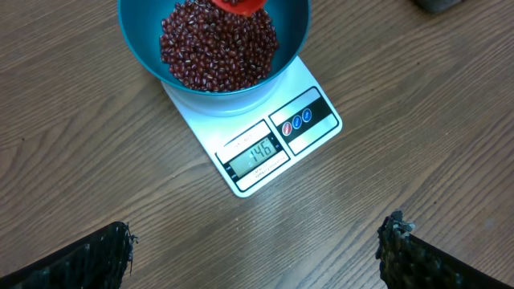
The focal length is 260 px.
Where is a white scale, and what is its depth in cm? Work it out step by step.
Pixel: (259, 128)
Edges: (201, 142), (308, 71)
Apparent span = sqrt((308 - 201)**2 + (142 - 71)**2) = 128 px
Physical span ~ 14.9 cm
Depth = focal length * physical span / apparent span = 260 * 14.9 / 128 = 30.3 cm
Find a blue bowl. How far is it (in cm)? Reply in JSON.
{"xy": [141, 13], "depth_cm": 24.4}
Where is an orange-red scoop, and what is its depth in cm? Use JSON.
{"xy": [246, 11], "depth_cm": 19.7}
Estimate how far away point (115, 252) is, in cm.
8.7
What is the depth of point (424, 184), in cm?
31.9
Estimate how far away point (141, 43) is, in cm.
23.7
